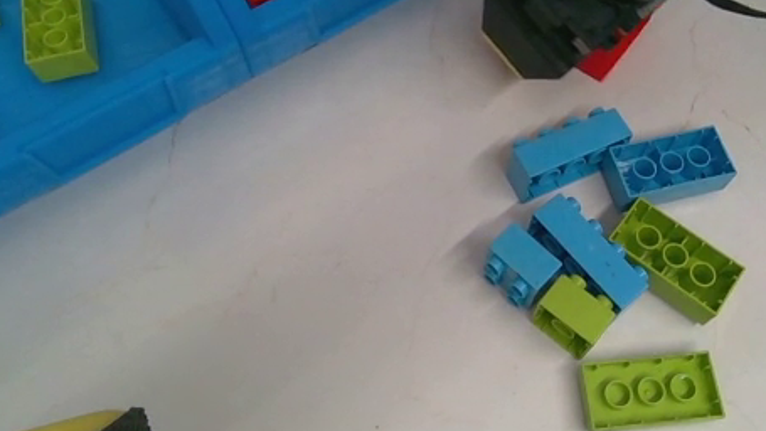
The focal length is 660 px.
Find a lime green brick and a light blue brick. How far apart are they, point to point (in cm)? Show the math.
Lime green brick: pixel (56, 4), depth ≈ 37.3 cm
Light blue brick: pixel (554, 159), depth ≈ 34.2 cm
Gap across the image ≈ 29.3 cm
Depth gap = 37.3 - 34.2 = 3.1 cm
Straight-line distance = sqrt(gap across the image^2 + depth gap^2) = sqrt(29.3^2 + 3.1^2) = 29.5 cm
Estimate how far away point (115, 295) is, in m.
0.327
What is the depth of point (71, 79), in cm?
37.8
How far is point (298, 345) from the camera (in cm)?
32.1
